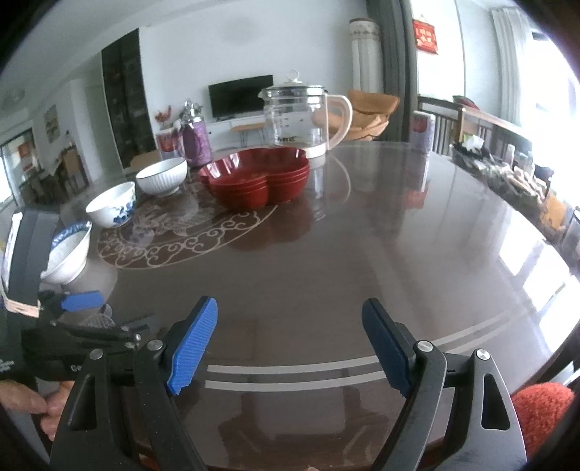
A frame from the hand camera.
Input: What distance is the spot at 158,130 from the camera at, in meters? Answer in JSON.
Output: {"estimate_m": 2.642}
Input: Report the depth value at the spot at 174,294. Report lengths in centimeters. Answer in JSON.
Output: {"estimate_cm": 20.4}
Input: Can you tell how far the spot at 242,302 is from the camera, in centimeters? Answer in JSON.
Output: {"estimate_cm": 19.3}
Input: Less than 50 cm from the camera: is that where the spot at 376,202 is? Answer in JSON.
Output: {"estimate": true}
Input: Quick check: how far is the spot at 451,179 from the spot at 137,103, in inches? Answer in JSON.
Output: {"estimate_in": 145.0}
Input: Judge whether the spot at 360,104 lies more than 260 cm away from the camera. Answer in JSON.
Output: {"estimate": false}
